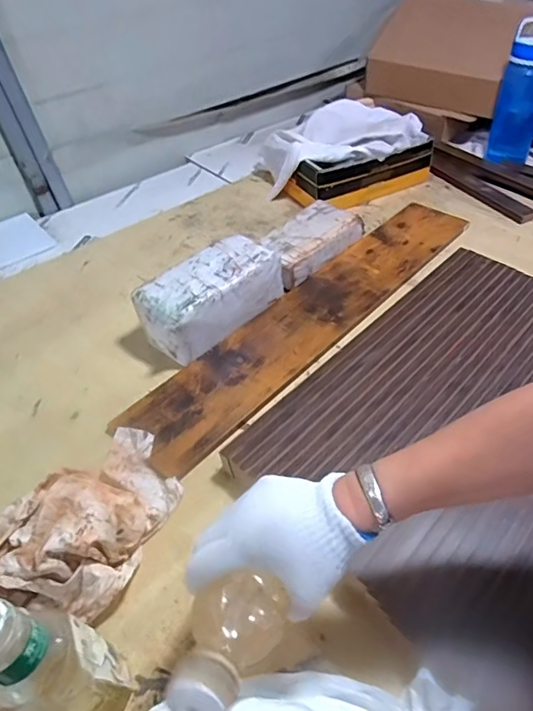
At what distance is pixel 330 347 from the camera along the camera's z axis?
0.72 metres

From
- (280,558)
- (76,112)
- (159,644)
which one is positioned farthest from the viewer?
(76,112)

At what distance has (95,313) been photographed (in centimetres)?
85.9

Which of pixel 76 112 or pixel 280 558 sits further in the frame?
pixel 76 112

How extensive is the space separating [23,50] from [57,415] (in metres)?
0.84

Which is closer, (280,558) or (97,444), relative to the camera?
(280,558)

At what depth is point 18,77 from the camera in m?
1.01

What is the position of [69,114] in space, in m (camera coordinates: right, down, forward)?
(-0.387, -0.487, 1.083)

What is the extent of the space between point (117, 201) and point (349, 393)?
32.57 inches

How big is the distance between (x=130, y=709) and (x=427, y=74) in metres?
1.39

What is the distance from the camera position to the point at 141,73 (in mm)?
1233

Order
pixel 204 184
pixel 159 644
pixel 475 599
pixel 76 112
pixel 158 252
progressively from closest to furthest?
1. pixel 475 599
2. pixel 159 644
3. pixel 158 252
4. pixel 76 112
5. pixel 204 184

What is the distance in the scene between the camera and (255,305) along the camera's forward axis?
2.528ft

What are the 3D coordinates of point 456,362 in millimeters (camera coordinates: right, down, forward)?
(265, 12, 619)

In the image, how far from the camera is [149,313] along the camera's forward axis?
700 millimetres

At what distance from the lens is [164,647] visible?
458mm

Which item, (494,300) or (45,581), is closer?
(45,581)

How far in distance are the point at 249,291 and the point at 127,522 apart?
1.238 feet

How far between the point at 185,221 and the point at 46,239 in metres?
0.28

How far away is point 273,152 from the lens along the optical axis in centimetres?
108.7

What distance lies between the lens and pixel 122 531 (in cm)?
50.7

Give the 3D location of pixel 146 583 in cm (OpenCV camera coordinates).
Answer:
(-12.2, 24.5, 50.8)

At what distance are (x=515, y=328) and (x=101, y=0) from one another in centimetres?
110.3
